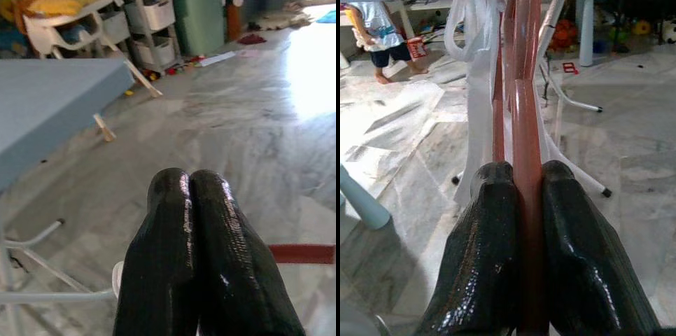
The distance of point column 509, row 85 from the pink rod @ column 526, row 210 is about 6 cm.
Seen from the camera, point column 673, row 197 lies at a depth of 93 cm.
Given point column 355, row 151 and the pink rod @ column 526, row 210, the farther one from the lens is point column 355, row 151.
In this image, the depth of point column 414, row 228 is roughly 101 cm.
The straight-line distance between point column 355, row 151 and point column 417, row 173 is 41 cm.
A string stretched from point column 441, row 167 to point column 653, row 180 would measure 84 cm.
